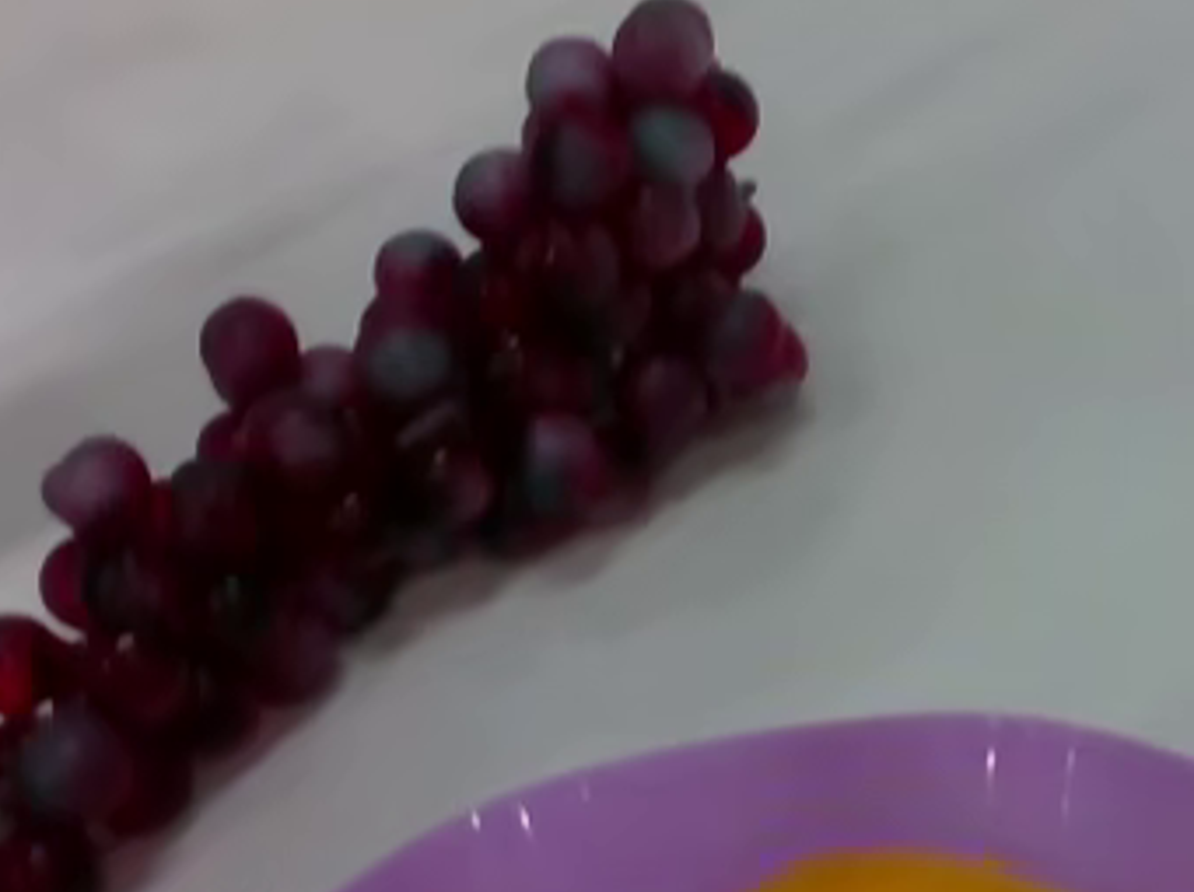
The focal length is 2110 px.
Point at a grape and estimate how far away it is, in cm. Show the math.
Pixel: (663, 47)
Edge pixels: (614, 45), (712, 45)
Size in the image = 712 - 614 = 98 px
Real size ≈ 1.9 cm
Depth = focal length · real size / size in the image = 2110 · 1.9 / 98 = 40.9 cm
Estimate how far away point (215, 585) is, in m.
0.384
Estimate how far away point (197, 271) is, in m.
0.519
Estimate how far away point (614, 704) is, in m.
0.391
